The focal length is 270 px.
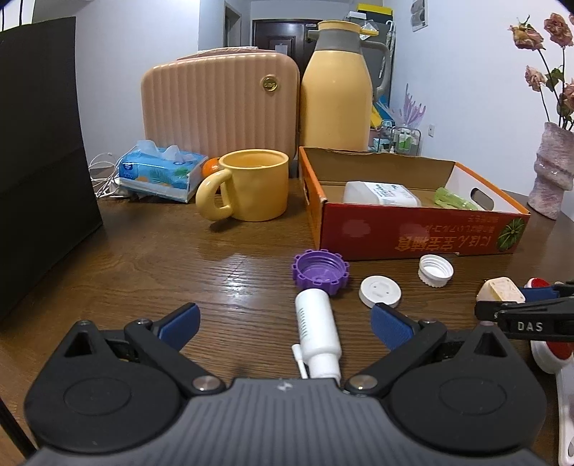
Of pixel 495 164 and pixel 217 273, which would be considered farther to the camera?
pixel 495 164

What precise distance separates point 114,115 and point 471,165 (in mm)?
3416

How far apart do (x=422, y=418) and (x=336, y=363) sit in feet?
0.428

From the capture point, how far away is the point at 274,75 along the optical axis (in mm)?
398

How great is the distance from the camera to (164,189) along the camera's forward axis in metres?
0.393

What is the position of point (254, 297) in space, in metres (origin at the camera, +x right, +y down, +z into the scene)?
(-0.029, 0.055, 0.247)

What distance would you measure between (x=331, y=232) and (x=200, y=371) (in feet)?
0.729

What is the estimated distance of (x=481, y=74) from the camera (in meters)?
0.910

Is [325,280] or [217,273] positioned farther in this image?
[217,273]

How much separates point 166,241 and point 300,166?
25.3cm

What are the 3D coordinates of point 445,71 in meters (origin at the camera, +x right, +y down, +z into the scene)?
(1.061, -1.111, 1.284)

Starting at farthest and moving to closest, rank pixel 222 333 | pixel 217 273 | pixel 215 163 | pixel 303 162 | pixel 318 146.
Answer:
pixel 318 146 > pixel 215 163 > pixel 303 162 > pixel 217 273 > pixel 222 333

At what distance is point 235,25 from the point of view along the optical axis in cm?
302.2

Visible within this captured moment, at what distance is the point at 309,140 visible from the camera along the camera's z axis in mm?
475

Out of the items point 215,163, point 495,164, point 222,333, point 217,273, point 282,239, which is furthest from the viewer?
point 495,164

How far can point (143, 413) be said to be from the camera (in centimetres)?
4.3

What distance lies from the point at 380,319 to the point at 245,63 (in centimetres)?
44.7

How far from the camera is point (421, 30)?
148.8 centimetres

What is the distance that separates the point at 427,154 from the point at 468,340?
80.26 inches

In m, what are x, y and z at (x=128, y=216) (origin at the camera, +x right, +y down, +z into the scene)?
(-0.250, -0.036, 0.374)

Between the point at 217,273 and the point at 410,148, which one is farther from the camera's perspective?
the point at 410,148

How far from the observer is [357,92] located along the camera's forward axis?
41.7cm

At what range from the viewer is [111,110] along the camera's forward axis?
7.787 ft
